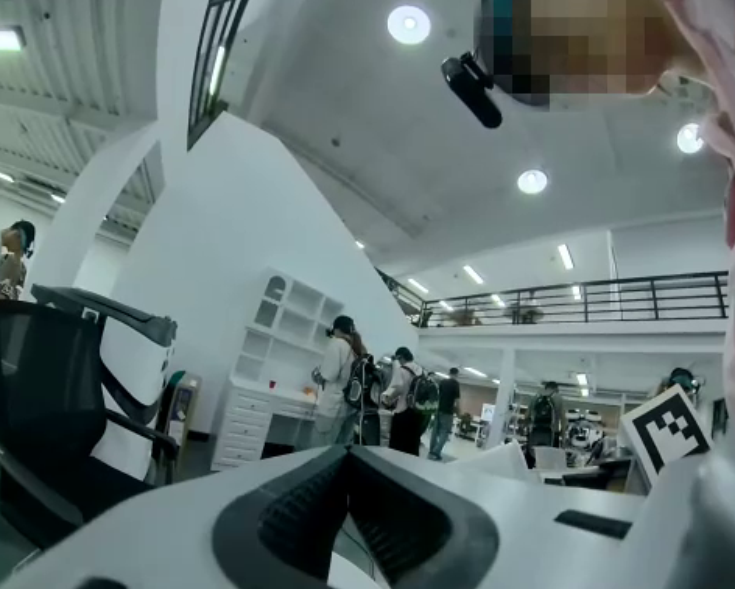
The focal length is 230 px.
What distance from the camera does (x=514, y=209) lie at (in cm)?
537.3

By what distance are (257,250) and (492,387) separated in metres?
5.95

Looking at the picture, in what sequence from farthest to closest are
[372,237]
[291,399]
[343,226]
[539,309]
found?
[372,237] → [539,309] → [343,226] → [291,399]

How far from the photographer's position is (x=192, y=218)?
6.358ft

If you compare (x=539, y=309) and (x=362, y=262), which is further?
(x=539, y=309)

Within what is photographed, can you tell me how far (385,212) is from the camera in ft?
22.40

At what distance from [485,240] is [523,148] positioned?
2594mm

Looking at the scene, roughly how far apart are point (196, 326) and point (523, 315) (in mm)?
6020

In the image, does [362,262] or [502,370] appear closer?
[362,262]

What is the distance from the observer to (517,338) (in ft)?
13.49

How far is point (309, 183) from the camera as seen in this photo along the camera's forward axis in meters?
2.87

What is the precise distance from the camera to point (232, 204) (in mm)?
2215

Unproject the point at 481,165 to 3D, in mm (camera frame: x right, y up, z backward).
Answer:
(2522, 2863, -4758)

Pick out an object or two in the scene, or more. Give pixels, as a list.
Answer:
- office chair (63,401)

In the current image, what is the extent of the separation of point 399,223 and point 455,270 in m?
2.20

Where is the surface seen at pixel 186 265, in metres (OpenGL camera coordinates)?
(-1.689, 0.326, -1.851)

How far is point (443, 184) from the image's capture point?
5573 millimetres

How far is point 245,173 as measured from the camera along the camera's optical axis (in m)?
2.34
